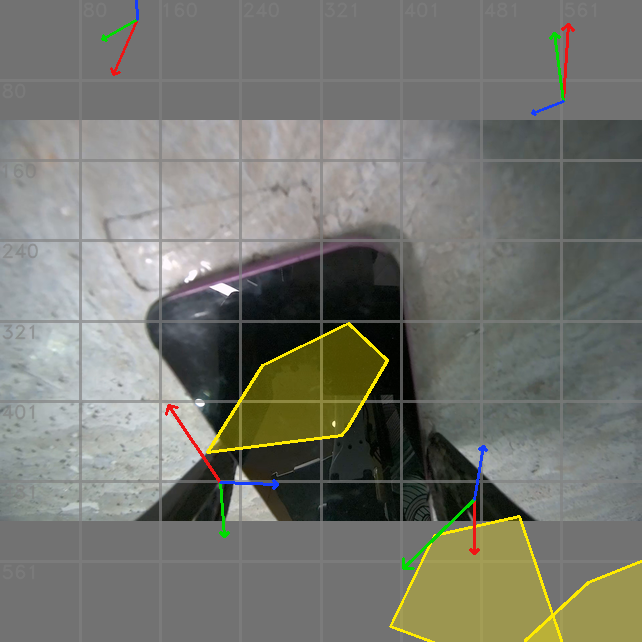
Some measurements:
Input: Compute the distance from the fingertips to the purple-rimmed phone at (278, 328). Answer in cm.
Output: 5.7 cm.
